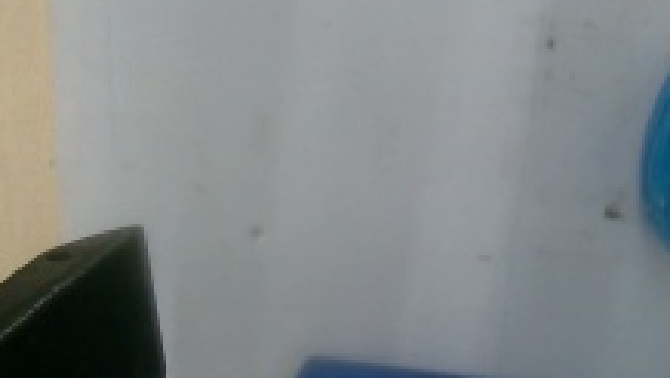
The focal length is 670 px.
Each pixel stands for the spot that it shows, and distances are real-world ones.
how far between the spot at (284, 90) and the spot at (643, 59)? 5.8 in
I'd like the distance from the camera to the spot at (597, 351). 11.2 in
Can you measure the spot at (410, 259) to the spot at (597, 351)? 3.7 in
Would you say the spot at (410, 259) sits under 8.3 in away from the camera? Nope
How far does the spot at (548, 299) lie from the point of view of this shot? 11.2 in
